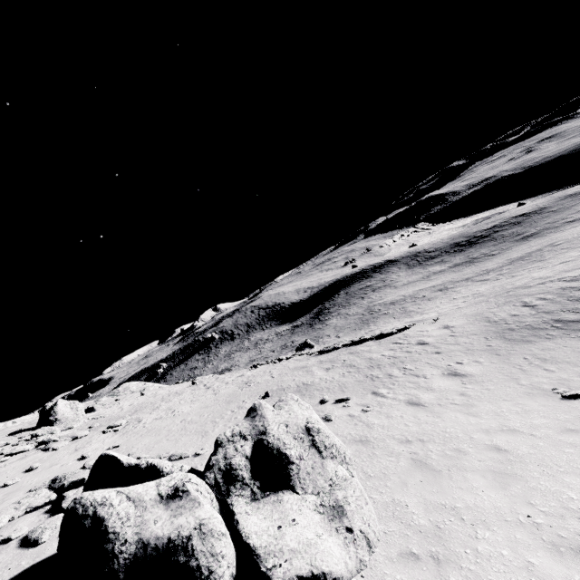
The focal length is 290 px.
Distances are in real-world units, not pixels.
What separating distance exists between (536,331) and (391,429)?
11.0 metres

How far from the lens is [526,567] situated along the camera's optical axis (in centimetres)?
462

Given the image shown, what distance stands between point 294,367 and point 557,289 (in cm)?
1902

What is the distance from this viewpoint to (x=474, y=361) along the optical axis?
14.4m

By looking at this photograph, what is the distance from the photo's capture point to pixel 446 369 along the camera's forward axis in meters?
14.4

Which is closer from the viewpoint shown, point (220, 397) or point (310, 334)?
point (220, 397)

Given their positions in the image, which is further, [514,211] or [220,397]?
[514,211]

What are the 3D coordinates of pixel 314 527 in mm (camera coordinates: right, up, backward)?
(472, -4675, -5699)

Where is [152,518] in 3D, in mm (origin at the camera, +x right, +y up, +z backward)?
(-2513, -4189, -5309)

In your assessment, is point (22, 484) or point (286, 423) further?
point (22, 484)

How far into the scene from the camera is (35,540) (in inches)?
307

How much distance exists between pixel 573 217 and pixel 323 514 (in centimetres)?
6613

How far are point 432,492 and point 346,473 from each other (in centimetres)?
197

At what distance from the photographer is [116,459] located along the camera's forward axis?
6871 millimetres

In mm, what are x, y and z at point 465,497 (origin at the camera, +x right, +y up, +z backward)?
(3831, -4544, -6336)

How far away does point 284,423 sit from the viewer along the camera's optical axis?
7688 millimetres

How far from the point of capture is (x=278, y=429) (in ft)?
24.3

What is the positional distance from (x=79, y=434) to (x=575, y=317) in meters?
29.7

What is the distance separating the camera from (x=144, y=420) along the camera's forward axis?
784 inches

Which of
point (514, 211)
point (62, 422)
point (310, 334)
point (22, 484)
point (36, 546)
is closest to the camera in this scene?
point (36, 546)

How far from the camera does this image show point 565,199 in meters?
60.5

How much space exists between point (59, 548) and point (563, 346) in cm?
1827

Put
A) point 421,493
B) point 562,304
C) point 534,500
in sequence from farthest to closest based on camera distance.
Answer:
1. point 562,304
2. point 421,493
3. point 534,500
